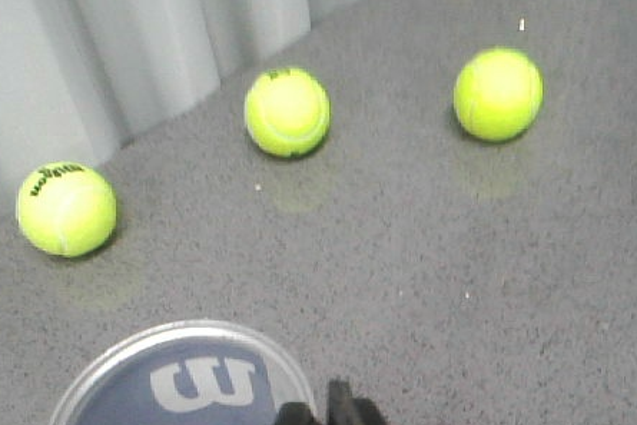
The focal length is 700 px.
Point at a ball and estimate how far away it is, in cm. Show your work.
Location: (498, 86)
Endpoints: (498, 47), (498, 140)
Span in the image = 140 − 47 = 93 px
Real span ≈ 6.9 cm
Distance = focal length × real span / span in the image = 700 × 6.9 / 93 = 51.9 cm
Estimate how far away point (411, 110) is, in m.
0.61
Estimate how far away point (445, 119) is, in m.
0.60
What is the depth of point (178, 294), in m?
0.51
